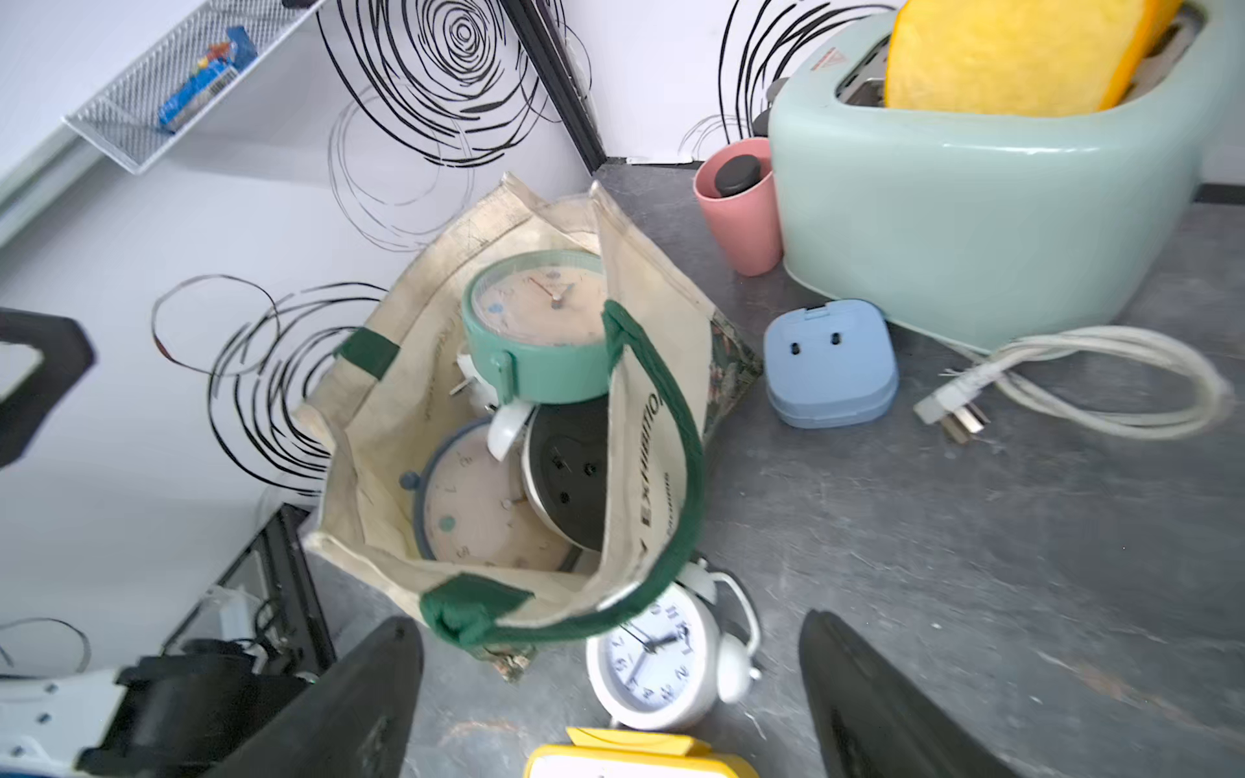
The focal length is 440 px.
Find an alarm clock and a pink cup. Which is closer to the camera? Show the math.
Alarm clock: pixel (663, 662), depth ≈ 29.0 cm
Pink cup: pixel (741, 217), depth ≈ 39.4 cm
Comparison: 29.0 < 39.4
Closer to the camera: alarm clock
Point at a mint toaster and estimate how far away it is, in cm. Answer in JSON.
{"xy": [996, 228], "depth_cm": 24.2}
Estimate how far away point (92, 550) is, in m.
0.529
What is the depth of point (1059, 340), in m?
0.240
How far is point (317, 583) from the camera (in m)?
0.530
